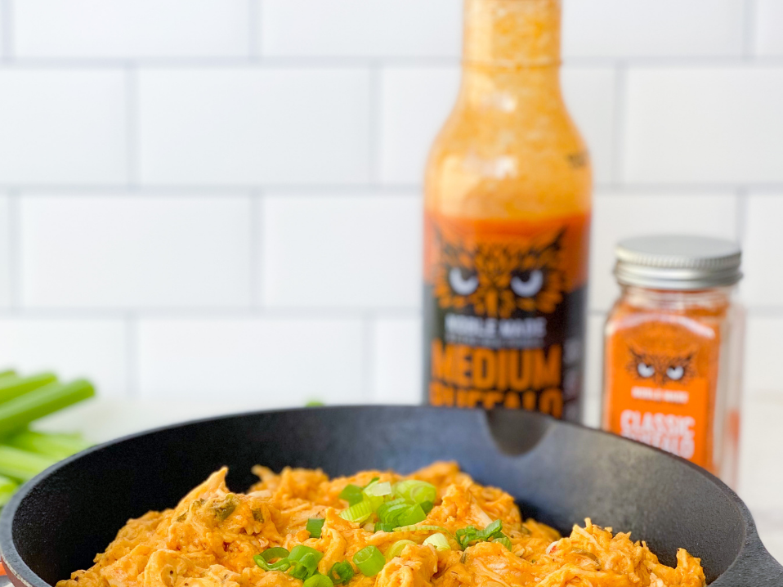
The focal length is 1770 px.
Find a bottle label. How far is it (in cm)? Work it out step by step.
Position in the image: (504, 313)
Edge pixels: (499, 221), (510, 407)
Size in pixels = sqrt((510 - 499)^2 + (407 - 221)^2) = 186 px
Physical size: about 6.7 cm
Distance from the camera = focal length * physical size / size in pixels = 1770 * 6.7 / 186 = 63.8 cm
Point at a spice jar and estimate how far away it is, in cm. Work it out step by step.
Position in the image: (676, 349)
Edge pixels: (668, 235), (685, 459)
Size in pixels = sqrt((685 - 668)^2 + (459 - 235)^2) = 225 px
Physical size: about 7.7 cm
Distance from the camera = focal length * physical size / size in pixels = 1770 * 7.7 / 225 = 60.6 cm
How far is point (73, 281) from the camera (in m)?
0.81
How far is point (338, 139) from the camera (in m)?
0.78
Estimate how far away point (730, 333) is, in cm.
61.5
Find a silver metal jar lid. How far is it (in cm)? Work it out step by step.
Position in the image: (677, 262)
Edge pixels: (615, 262), (740, 263)
Size in pixels = sqrt((740 - 615)^2 + (263 - 262)^2) = 125 px
Physical size: about 4.2 cm
Distance from the camera = focal length * physical size / size in pixels = 1770 * 4.2 / 125 = 59.5 cm
